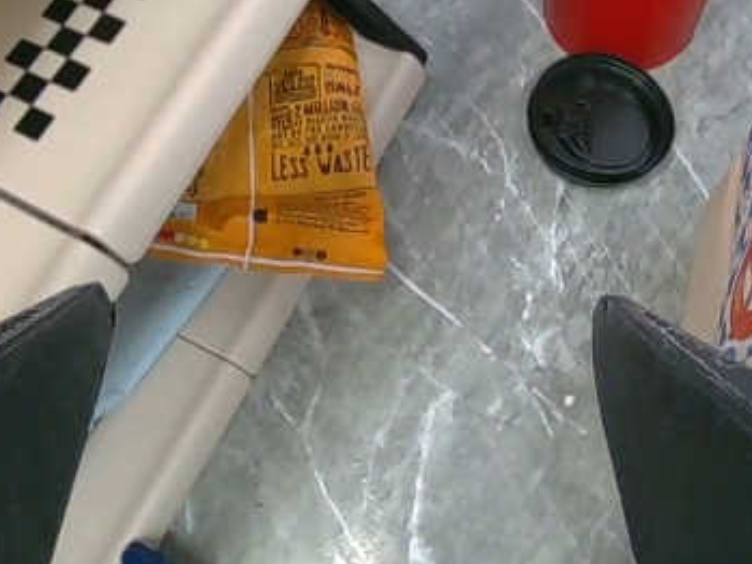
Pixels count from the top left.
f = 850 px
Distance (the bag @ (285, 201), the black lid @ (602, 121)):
0.209m
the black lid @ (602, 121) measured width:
0.092m
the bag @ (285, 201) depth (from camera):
0.490m
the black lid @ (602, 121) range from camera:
0.538m
